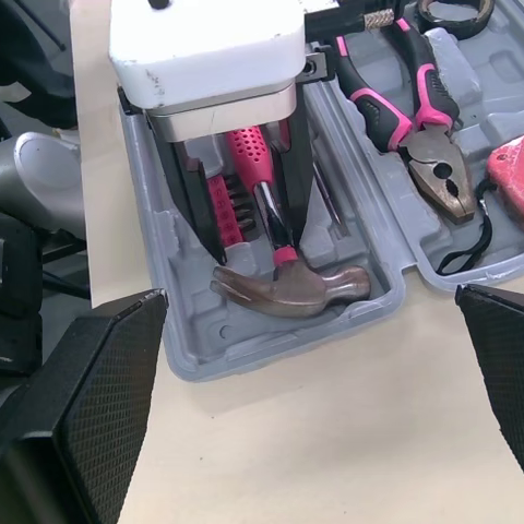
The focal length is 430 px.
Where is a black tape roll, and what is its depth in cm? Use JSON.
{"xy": [469, 27], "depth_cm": 24.8}
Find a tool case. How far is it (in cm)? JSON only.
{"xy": [521, 76], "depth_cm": 23.7}
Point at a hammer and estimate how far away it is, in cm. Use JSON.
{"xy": [299, 294], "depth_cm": 20.1}
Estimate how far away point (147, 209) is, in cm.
23.5
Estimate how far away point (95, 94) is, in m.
0.33
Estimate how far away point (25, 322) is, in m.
0.32
